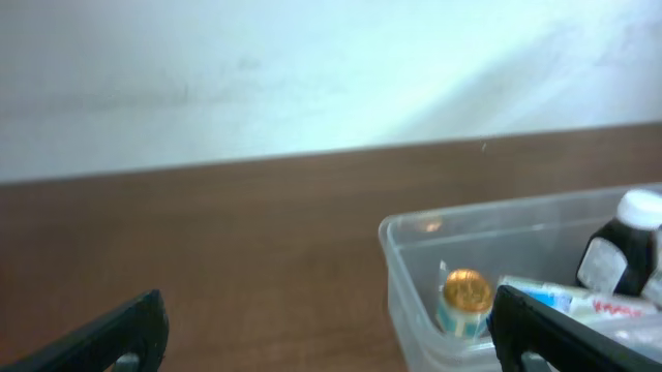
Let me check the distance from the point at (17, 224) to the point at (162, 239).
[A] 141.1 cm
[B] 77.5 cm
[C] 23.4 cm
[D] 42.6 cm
[C]
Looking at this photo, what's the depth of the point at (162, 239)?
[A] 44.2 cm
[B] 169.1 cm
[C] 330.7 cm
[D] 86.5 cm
[A]
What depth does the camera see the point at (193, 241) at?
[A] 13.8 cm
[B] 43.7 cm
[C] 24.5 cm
[B]
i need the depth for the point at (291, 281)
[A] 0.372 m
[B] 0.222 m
[A]
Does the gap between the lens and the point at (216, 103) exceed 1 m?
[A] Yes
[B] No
[B]
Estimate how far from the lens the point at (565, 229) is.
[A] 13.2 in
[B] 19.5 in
[A]
